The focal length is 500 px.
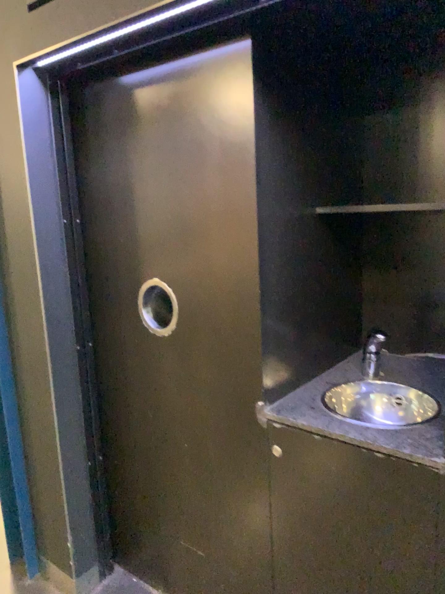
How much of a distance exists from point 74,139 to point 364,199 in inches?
40.8

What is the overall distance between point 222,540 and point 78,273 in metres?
1.02

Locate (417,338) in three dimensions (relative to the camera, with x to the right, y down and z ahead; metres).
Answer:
(0.70, 0.17, 1.77)

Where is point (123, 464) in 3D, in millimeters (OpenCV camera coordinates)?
(-372, 653, 1867)

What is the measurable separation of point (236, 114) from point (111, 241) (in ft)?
2.16

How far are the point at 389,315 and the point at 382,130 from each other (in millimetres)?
658

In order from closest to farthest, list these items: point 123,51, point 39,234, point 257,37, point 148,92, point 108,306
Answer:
point 257,37 < point 123,51 < point 148,92 < point 39,234 < point 108,306

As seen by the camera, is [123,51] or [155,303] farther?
[155,303]

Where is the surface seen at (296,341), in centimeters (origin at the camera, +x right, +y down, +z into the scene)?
(23, 15, 150)

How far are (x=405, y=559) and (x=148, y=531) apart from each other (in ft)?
3.24

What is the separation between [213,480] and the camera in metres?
1.58

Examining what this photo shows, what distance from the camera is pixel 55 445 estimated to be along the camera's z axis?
1.74 metres

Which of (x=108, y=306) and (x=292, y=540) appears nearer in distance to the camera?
(x=292, y=540)

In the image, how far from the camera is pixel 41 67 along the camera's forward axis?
1.50 meters

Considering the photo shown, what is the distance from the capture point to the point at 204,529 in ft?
5.39

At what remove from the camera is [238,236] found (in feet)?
4.43

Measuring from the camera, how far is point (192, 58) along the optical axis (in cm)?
134

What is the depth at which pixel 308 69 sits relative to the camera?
1440mm

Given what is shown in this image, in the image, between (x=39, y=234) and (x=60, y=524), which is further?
(x=60, y=524)

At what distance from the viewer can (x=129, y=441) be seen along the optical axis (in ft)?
5.95

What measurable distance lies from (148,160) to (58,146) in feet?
1.08

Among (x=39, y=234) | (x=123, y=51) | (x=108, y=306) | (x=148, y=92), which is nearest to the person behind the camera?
(x=123, y=51)

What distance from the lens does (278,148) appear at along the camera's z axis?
133cm
